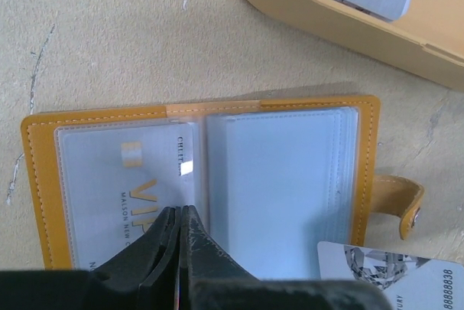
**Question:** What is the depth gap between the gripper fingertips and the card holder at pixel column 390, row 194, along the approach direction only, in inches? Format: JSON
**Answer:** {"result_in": 0.8}

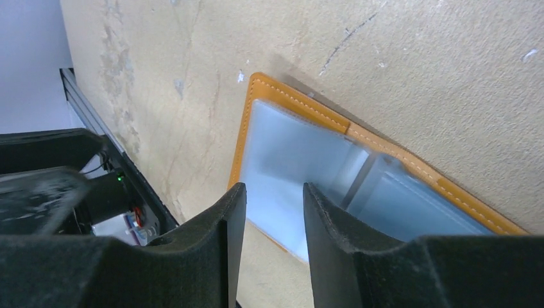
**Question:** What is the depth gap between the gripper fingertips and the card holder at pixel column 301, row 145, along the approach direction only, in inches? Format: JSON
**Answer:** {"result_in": 0.4}

